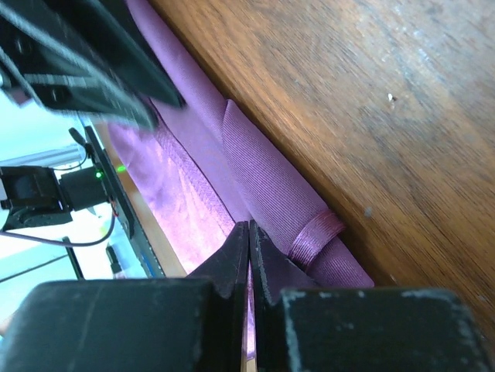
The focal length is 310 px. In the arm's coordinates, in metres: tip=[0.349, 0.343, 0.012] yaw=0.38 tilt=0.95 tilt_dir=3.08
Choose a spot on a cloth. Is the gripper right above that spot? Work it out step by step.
Cloth: at (206, 173)
Going straight down, the gripper lands at: (259, 223)
Offset right in the picture ≈ -0.038 m
Offset up in the picture ≈ 0.015 m
Picture right, in the arm's axes = (cos(yaw), sin(yaw)) = (cos(0.38), sin(0.38)) = (0.929, 0.371)
Picture up, in the arm's axes = (-sin(yaw), cos(yaw)) = (-0.371, 0.929)
Move = offset right × picture right + offset up × picture up = -0.038 × (0.929, 0.371) + 0.015 × (-0.371, 0.929) = (-0.041, 0.000) m
New position = tip + move = (0.349, 0.343) + (-0.041, 0.000) = (0.308, 0.343) m
Distance to move = √((-0.041)² + 0.000²) = 0.041 m
Lined up (within 0.02 m)? 0.041 ≥ 0.02, so no
